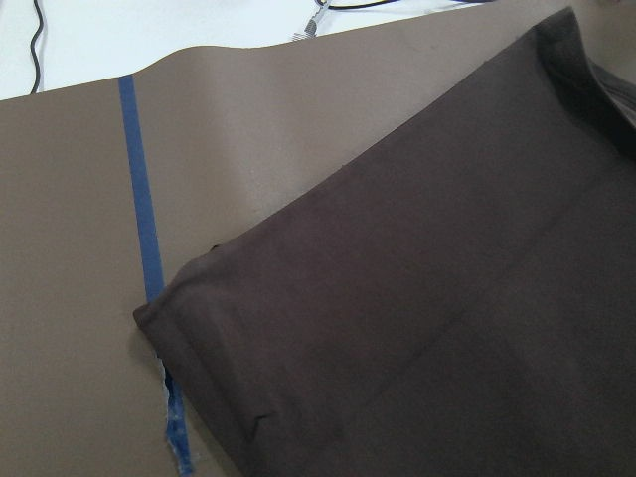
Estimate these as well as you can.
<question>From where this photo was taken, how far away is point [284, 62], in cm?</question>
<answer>about 32.7 cm</answer>
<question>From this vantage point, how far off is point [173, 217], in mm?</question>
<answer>about 268 mm</answer>
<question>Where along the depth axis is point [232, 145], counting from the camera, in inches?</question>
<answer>about 11.5 in</answer>
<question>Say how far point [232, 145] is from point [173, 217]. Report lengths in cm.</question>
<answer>about 6.0 cm</answer>
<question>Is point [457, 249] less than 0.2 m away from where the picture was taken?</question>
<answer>no</answer>
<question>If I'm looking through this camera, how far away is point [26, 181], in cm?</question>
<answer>about 27.9 cm</answer>
